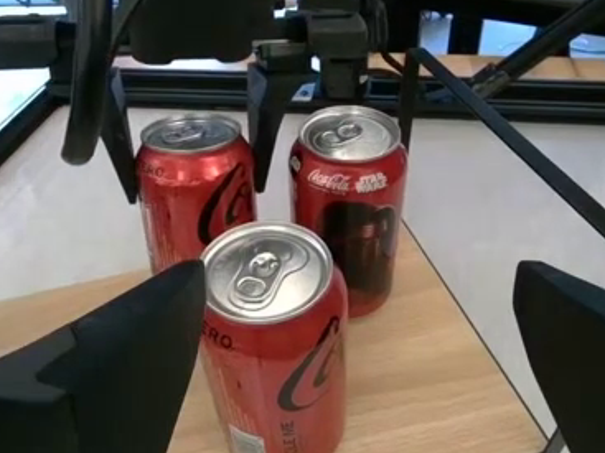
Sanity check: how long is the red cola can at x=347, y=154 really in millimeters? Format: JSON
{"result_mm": 108}
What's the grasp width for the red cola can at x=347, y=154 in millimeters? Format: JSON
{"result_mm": 59}
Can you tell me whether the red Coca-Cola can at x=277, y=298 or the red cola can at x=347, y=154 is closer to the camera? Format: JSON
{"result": "red Coca-Cola can"}
